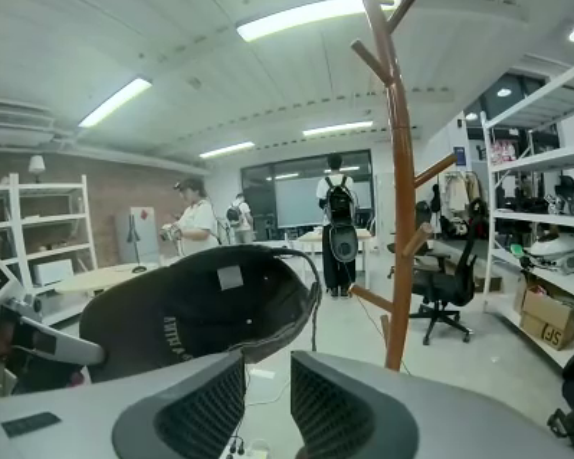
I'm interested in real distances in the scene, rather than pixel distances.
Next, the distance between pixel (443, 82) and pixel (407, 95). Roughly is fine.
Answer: 59 centimetres.
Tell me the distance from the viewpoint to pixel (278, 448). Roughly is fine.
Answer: 76 centimetres.
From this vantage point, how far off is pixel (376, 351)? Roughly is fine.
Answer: 153 centimetres.
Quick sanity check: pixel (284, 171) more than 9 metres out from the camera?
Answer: No.
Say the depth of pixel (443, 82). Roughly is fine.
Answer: 254 centimetres.
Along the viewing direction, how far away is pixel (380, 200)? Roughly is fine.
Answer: 460 centimetres.
